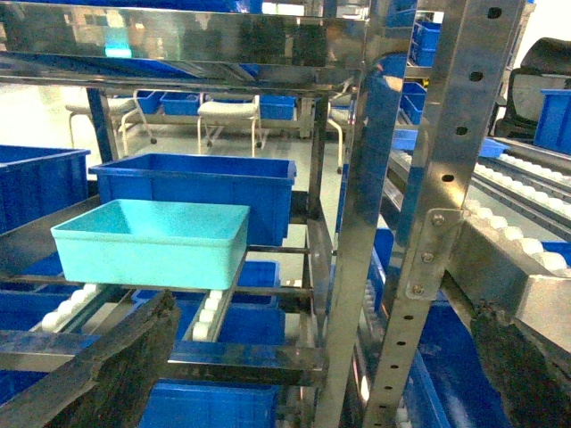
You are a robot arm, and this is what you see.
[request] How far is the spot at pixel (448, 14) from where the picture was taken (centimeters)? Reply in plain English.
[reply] The image puts the spot at pixel (448, 14) at a depth of 31.4 centimeters.
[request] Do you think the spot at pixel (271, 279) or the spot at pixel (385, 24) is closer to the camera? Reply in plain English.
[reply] Depth-wise, of the spot at pixel (271, 279) and the spot at pixel (385, 24), the nearer is the spot at pixel (385, 24).
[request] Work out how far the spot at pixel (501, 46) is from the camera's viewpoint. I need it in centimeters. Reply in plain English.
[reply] Judging by eye, the spot at pixel (501, 46) is 30.9 centimeters from the camera.
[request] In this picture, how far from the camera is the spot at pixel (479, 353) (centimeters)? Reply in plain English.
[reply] The distance between the lens and the spot at pixel (479, 353) is 9.6 centimeters.
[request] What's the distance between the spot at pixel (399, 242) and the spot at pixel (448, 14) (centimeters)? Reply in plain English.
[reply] Measured in 3D, the distance from the spot at pixel (399, 242) to the spot at pixel (448, 14) is 23.8 centimeters.
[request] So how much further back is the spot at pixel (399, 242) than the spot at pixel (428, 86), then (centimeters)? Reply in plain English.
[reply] From the camera, the spot at pixel (399, 242) is more distant than the spot at pixel (428, 86) by 7.7 centimeters.
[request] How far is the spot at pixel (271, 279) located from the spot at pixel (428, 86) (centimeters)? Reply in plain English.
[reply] The segment joining the spot at pixel (271, 279) and the spot at pixel (428, 86) has a length of 99.0 centimeters.
